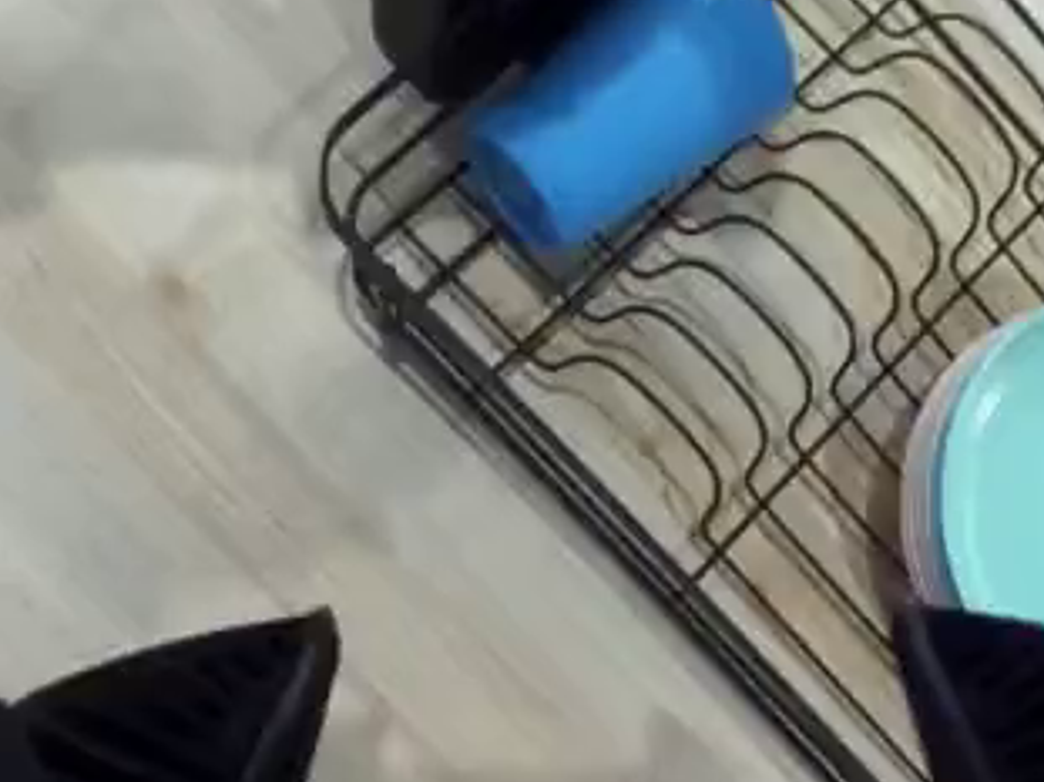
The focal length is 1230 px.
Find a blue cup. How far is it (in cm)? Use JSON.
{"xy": [662, 85], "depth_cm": 41.6}
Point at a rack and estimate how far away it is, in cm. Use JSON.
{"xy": [693, 367], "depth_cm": 49.2}
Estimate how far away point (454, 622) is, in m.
0.46
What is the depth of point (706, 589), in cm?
48.3
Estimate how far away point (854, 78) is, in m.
0.53
